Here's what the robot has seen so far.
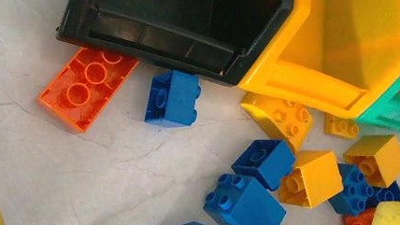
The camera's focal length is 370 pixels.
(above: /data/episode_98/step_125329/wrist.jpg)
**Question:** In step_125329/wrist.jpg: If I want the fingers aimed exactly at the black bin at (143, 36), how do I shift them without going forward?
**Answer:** left 2.4 cm, up 0.4 cm

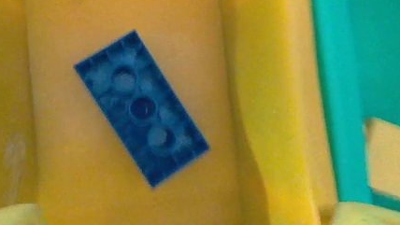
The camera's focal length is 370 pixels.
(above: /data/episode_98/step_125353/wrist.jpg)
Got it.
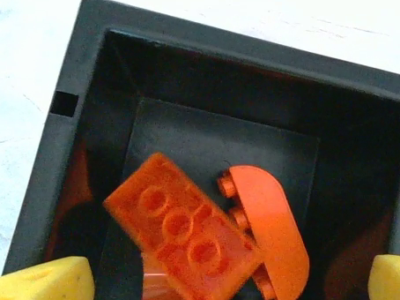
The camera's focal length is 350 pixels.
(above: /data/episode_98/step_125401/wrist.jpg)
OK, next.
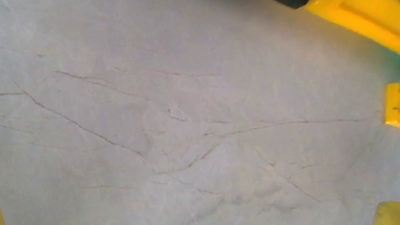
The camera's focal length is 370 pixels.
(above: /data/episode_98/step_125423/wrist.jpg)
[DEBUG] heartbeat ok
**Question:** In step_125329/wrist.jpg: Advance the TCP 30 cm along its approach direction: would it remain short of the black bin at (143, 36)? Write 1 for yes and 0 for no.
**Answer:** 0

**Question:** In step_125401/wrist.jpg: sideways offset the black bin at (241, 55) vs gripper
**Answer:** right 0.4 cm

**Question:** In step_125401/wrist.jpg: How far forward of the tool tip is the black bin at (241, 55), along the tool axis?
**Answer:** around 4.4 cm

